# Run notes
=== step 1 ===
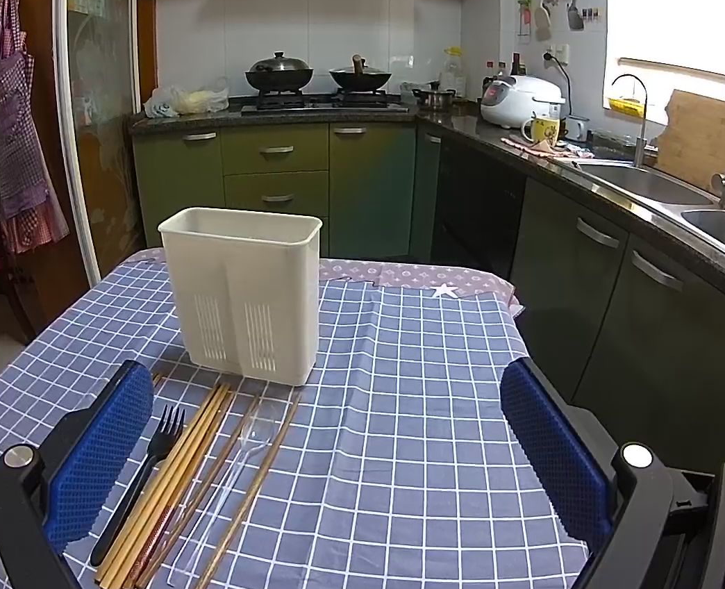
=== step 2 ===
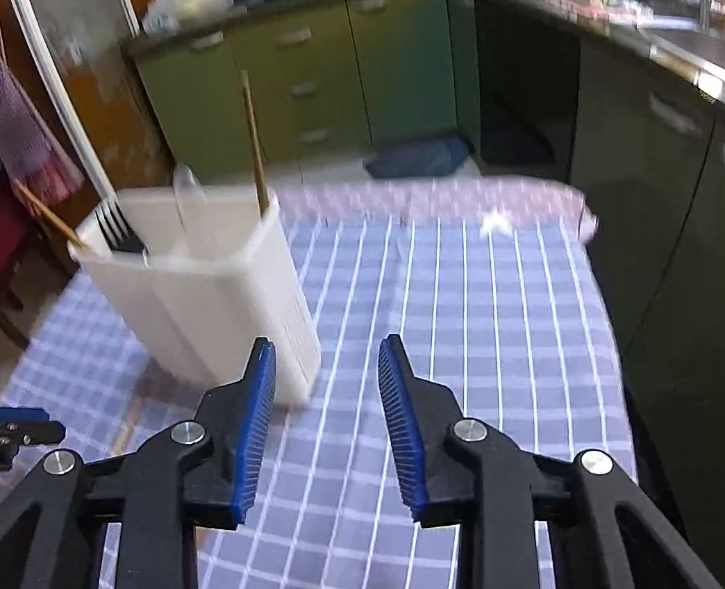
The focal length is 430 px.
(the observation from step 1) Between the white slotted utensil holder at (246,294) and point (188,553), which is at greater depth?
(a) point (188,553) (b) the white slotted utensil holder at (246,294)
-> (b)
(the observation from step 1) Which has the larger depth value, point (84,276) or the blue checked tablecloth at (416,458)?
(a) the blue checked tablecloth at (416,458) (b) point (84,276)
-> (b)
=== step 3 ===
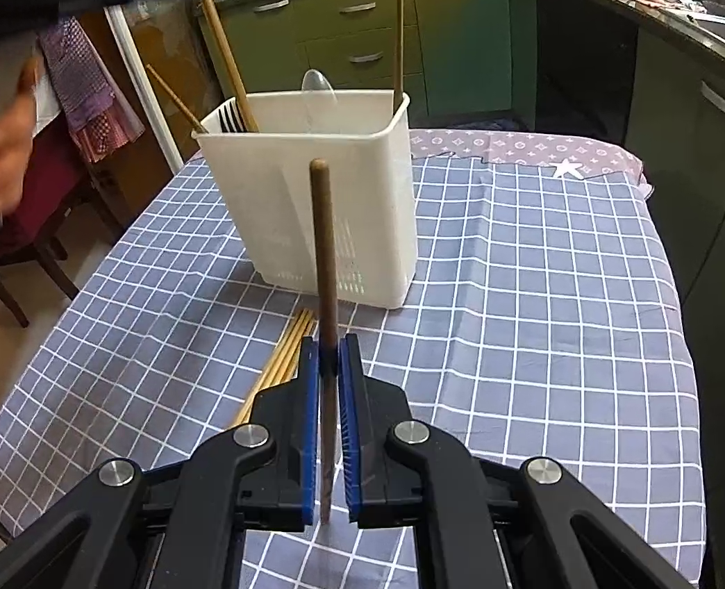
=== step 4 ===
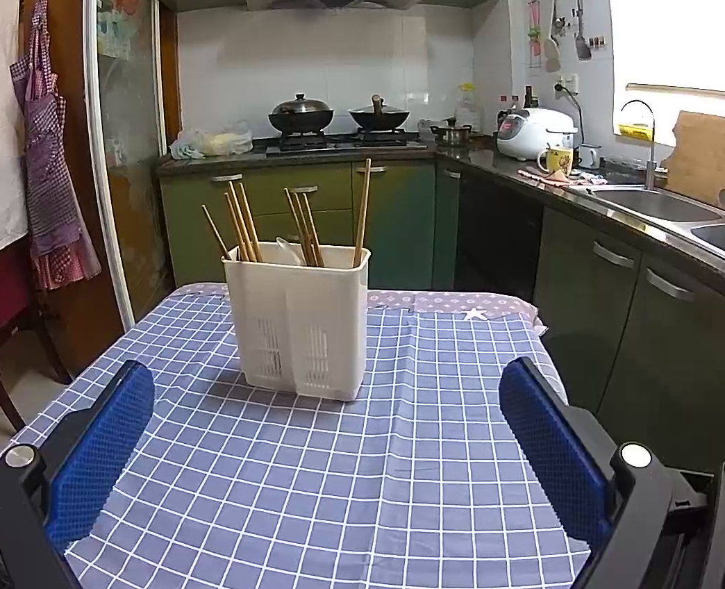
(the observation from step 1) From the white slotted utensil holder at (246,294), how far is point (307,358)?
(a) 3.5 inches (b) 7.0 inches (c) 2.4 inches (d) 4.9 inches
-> (a)
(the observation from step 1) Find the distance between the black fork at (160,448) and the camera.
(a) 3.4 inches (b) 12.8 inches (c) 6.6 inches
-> (b)
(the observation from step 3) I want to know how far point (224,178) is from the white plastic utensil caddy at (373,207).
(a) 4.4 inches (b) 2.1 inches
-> (a)
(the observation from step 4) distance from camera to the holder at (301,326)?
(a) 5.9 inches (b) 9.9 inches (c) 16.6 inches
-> (c)
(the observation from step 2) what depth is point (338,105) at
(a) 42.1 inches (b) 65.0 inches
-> (b)
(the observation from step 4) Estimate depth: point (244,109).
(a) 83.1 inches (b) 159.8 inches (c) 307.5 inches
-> (a)
